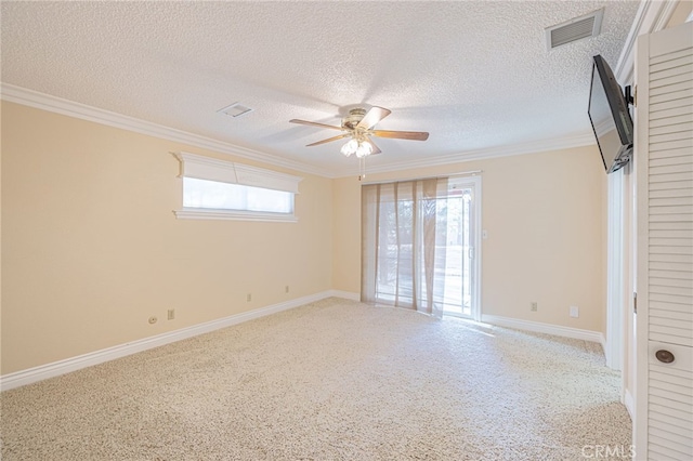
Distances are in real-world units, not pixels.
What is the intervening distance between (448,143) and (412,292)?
2303 mm

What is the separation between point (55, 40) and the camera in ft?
5.52

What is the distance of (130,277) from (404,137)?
9.91 feet

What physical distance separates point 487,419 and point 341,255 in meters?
3.70

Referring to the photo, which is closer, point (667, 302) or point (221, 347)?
point (667, 302)

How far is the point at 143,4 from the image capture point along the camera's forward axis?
4.65ft

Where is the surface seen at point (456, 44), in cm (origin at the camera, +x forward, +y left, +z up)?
(169, -64, 108)

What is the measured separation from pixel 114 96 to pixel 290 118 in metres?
1.45

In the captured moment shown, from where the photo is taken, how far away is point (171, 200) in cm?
326

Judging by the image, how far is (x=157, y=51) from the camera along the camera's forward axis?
1774 mm

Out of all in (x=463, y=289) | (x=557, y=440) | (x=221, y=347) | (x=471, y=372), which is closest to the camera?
(x=557, y=440)

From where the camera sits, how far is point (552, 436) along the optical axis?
176 centimetres

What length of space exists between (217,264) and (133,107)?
1.90 metres

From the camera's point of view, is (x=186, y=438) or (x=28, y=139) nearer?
(x=186, y=438)

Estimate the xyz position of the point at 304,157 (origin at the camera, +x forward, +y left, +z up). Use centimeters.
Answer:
(436, 63, 110)

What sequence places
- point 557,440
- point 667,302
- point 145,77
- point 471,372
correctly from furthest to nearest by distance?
point 471,372 > point 145,77 > point 557,440 > point 667,302

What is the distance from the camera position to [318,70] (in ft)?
6.44

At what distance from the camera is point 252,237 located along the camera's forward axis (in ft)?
13.6

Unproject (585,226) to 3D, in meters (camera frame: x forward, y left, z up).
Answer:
(3.35, -2.75, 0.04)

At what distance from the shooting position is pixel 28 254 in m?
2.37

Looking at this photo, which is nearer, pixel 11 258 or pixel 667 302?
pixel 667 302

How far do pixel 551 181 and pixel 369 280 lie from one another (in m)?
2.95

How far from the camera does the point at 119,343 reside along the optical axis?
287 centimetres
